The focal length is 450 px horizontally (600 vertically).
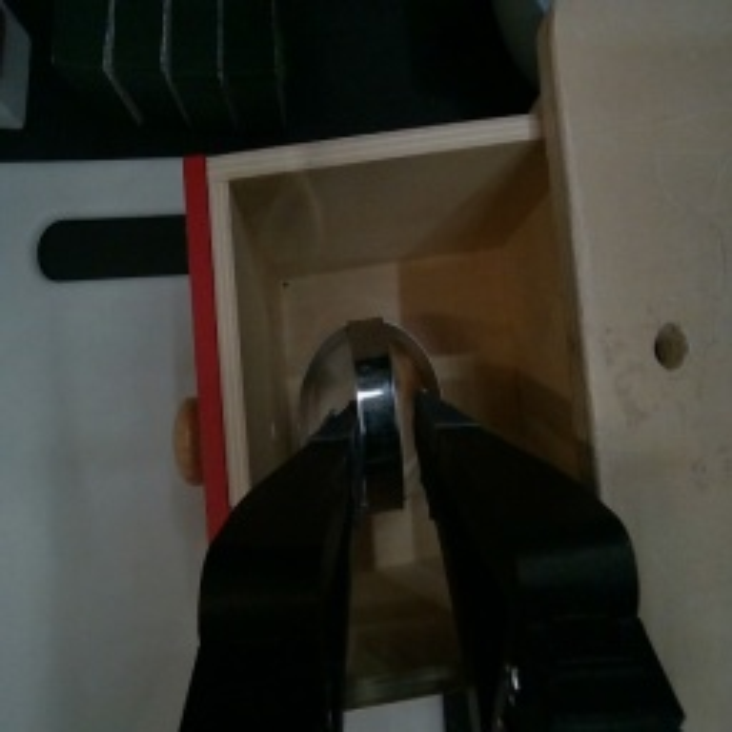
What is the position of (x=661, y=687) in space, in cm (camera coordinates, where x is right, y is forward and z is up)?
(4.3, 6.4, -3.5)

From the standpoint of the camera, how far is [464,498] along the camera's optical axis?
3.70 inches

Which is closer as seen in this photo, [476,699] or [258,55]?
[476,699]

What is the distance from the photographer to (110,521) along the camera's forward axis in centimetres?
18.7

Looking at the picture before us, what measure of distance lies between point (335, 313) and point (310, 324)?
1.2 centimetres

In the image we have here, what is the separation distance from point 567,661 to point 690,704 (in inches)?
2.43

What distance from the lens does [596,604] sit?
2.79 inches

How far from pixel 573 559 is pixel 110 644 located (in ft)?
0.62

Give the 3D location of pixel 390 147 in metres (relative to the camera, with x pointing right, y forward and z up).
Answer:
(0.007, 0.121, 0.044)

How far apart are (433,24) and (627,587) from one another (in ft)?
0.66

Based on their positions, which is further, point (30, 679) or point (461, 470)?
point (30, 679)

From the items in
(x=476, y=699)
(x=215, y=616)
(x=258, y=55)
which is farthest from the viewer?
(x=258, y=55)

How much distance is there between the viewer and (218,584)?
2.79 inches

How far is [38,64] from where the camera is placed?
20.2 cm

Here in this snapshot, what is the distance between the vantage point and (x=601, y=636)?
0.228ft

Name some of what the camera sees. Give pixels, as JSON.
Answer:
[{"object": "drawer", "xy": [387, 315]}, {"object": "round metal cutter", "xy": [373, 373]}]

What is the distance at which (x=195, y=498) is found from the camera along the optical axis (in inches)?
7.49

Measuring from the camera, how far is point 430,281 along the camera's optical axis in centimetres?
19.4
